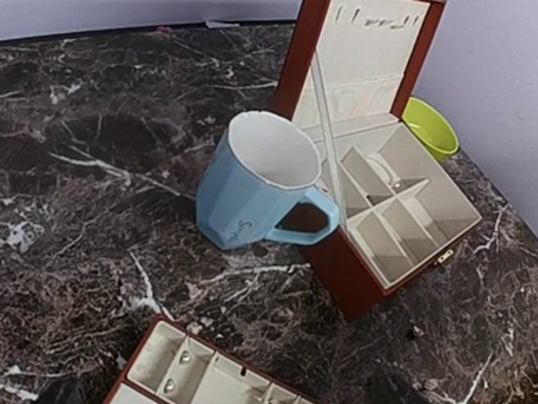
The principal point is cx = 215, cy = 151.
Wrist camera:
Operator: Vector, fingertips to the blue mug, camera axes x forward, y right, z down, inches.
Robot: (10.5, 0.8, -0.7)
